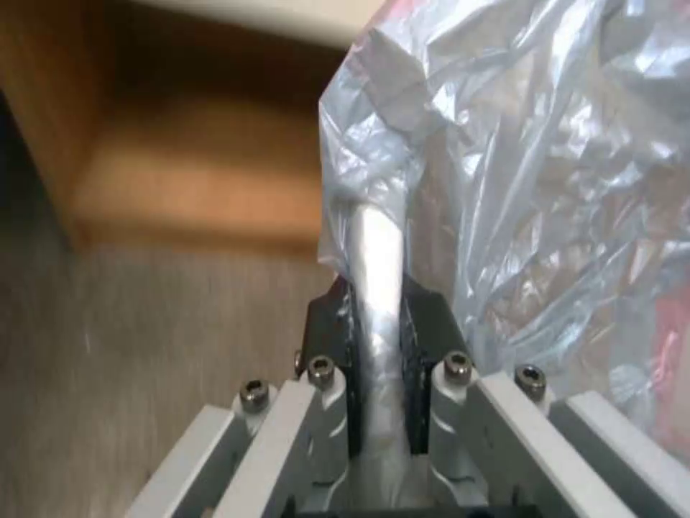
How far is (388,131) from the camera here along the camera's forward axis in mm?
137

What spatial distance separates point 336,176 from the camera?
141 millimetres

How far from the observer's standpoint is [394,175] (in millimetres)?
140

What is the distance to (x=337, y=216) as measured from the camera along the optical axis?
0.15 m

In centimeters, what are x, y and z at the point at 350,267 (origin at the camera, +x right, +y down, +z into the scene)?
(0.2, 0.1, 13.8)

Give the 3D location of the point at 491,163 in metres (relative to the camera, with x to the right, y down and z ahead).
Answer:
(0.060, -0.030, 0.141)

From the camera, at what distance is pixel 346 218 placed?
0.15 metres

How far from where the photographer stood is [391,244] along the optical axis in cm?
13.1

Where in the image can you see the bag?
(538,179)

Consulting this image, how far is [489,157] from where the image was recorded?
0.14 m

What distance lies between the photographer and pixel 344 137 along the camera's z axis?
0.460 ft
